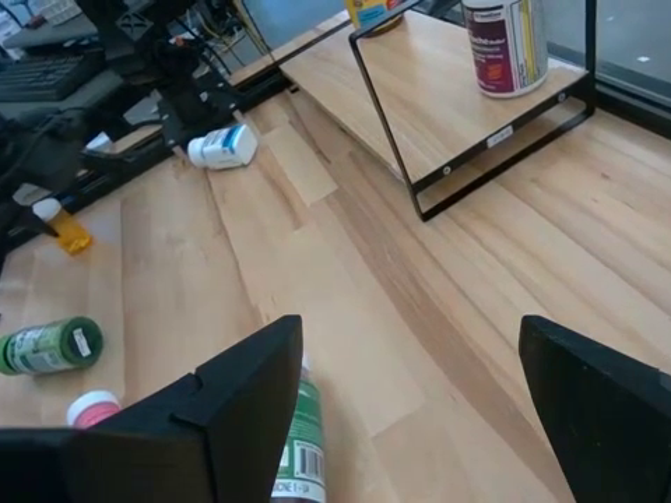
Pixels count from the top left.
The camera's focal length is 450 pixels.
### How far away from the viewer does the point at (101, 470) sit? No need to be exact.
4 cm.

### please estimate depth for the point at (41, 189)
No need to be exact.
56 cm.

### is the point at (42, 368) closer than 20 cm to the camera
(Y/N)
N.

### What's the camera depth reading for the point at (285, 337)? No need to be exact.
9 cm.

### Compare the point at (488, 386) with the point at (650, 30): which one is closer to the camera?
The point at (488, 386).

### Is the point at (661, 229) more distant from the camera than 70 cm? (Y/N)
N.

